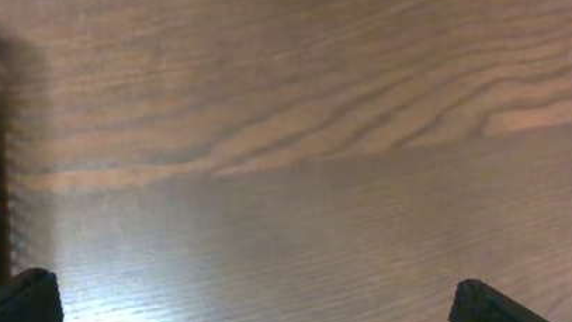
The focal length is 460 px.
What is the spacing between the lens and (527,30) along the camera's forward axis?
392mm

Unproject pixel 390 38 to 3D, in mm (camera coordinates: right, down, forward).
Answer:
(83, -99, 371)

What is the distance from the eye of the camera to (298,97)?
358 mm

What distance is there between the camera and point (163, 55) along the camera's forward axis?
0.34m

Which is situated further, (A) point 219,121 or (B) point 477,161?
(B) point 477,161

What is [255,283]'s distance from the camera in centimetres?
35.2

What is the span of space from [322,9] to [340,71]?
0.05 metres

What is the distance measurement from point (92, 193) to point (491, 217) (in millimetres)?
316

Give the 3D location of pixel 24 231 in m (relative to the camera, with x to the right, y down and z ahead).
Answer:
(-0.192, 0.052, 0.322)

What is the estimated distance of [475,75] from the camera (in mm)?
384

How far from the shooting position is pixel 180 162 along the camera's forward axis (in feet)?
1.12

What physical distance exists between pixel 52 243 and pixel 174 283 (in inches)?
3.73

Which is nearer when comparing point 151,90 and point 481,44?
point 151,90

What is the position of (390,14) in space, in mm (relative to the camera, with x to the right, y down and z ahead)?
(83, -118, 371)

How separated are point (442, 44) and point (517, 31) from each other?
69 millimetres

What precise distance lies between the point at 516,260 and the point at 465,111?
0.423 ft

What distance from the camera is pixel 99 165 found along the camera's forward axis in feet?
1.09

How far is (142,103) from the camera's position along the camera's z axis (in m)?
0.34

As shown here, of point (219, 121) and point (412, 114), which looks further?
point (412, 114)

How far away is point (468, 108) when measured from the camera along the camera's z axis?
0.38m

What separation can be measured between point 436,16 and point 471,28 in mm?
32
